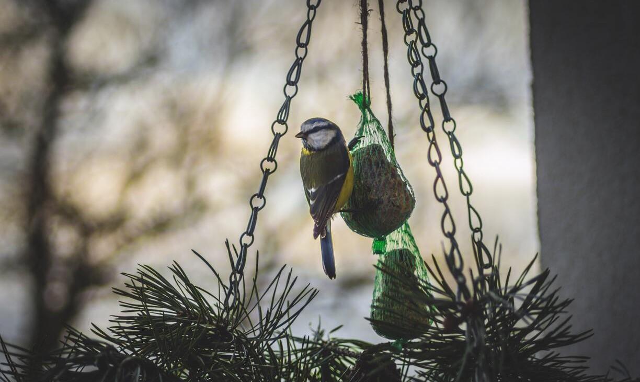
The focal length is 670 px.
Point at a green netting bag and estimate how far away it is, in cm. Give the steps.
Location: (376, 181)
Edge pixels: (360, 91), (383, 236)
Size in pixels = sqrt((383 - 360)^2 + (236 - 91)^2) = 147 px
Physical size ≈ 10.8 cm
Depth = focal length * physical size / size in pixels = 670 * 10.8 / 147 = 49.2 cm
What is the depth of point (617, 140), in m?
0.512
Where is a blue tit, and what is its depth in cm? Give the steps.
Location: (325, 179)
Edge pixels: (322, 118), (330, 278)
Size in pixels = sqrt((330 - 322)^2 + (278 - 118)^2) = 160 px
Physical size ≈ 11.7 cm
Depth = focal length * physical size / size in pixels = 670 * 11.7 / 160 = 49.0 cm
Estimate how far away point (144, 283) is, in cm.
37.9
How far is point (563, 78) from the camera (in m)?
0.572
